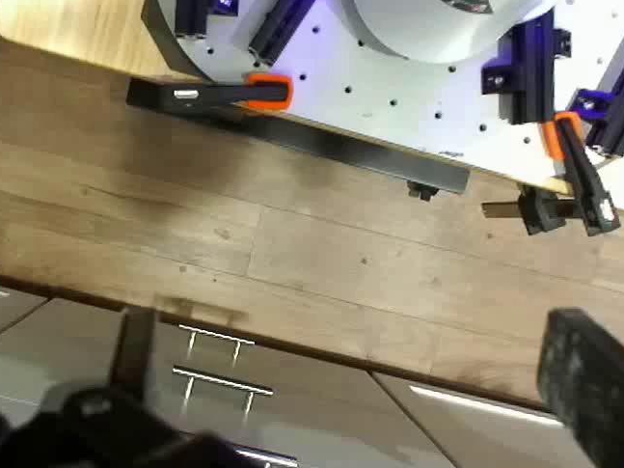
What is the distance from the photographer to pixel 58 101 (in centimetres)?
133.2

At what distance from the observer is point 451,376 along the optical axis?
147.1 cm

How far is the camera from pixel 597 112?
63.2 cm

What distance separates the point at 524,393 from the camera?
1.496 m

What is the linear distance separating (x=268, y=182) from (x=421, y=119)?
0.801 m

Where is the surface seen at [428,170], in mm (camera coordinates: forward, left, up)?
(1362, -212, 117)

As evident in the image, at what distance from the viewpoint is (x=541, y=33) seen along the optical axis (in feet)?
1.995

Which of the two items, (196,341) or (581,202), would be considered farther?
(196,341)

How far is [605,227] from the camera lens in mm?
616

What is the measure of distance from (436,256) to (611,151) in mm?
837

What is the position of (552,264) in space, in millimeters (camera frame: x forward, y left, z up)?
(1494, -476, -64)

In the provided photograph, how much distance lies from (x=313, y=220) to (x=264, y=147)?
0.174 meters

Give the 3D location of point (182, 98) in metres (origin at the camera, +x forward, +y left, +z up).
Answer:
(0.587, 0.108, 0.113)

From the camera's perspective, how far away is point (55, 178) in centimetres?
133.6

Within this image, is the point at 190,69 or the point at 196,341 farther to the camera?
the point at 196,341

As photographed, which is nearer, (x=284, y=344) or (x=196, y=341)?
(x=196, y=341)

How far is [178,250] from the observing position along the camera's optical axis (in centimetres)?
137.8

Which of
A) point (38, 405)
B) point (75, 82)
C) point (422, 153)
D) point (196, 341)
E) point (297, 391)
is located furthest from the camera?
point (75, 82)

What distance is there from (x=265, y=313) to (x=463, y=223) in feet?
1.419

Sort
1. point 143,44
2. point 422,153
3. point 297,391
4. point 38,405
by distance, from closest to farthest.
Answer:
point 143,44, point 422,153, point 38,405, point 297,391

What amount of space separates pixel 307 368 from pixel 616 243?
695 mm

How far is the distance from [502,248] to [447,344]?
223mm

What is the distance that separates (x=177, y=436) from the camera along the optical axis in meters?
0.104
